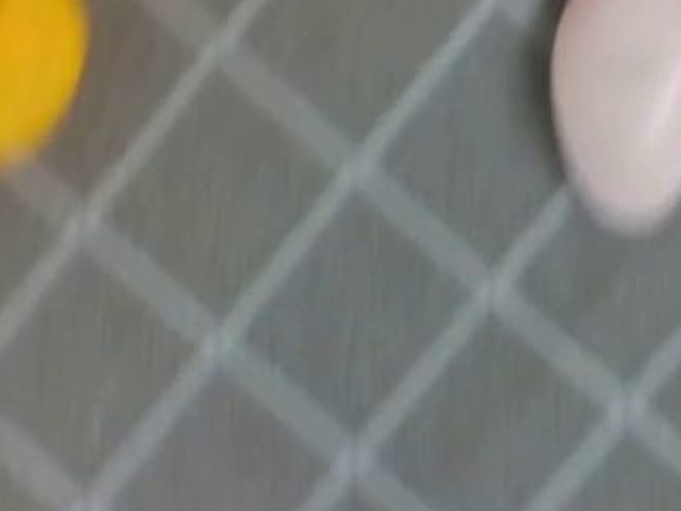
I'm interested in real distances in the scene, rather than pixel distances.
pixel (254,380) / pixel (130,429) distance	3.2 centimetres.
measured depth of pixel (254,380)	30.5 centimetres.
pixel (173,467) depth estimate	30.9 centimetres.
pixel (45,201) camera depth	31.2 centimetres.
lens-to-pixel (513,41) distance	29.3 centimetres.
pixel (130,429) camera distance	31.1 centimetres.
pixel (111,437) depth from viewpoint	31.1 centimetres.
